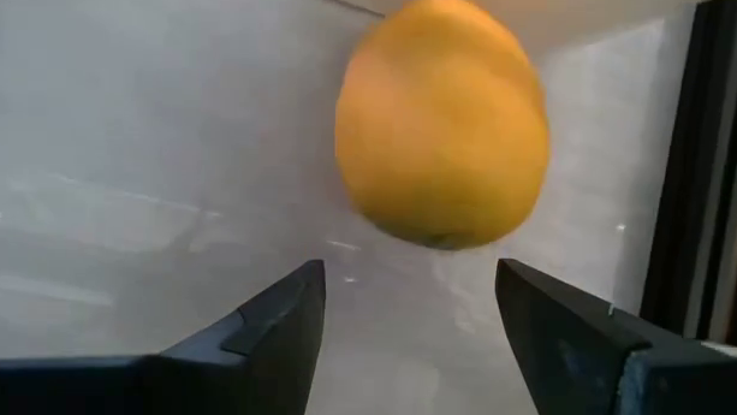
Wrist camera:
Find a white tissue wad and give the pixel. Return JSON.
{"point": null}
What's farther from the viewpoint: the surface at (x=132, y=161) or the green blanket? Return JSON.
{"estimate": null}
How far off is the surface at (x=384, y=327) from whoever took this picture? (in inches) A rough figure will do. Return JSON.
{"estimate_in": 5}
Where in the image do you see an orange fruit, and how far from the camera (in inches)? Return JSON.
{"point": [443, 118], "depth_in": 4}
